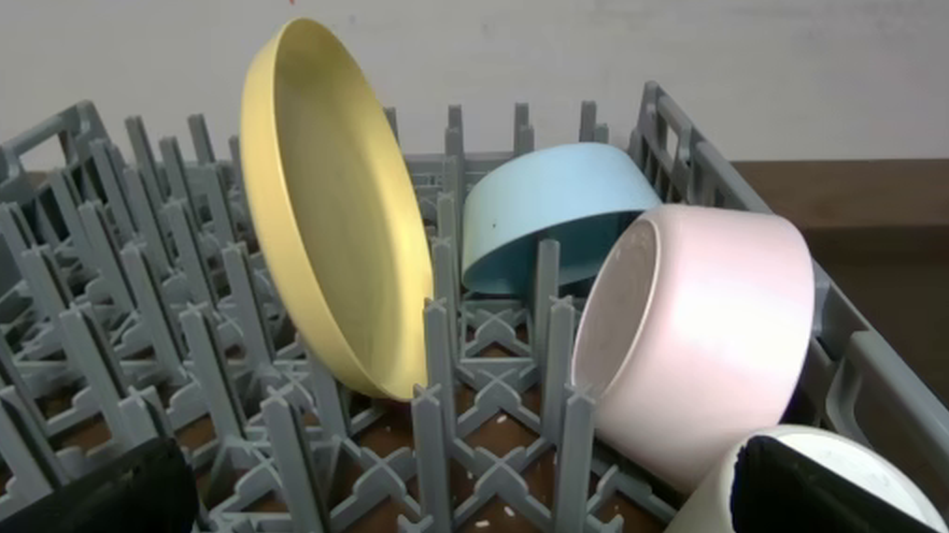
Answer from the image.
Would you mind estimating how wide the light-blue bowl near [565, 193] is? [centimetres] Tell me briefly. -> About 10.1 cm.
Camera distance of the yellow plate near [335, 216]? [centimetres] Tell me briefly. -> I'd estimate 31.7 cm.
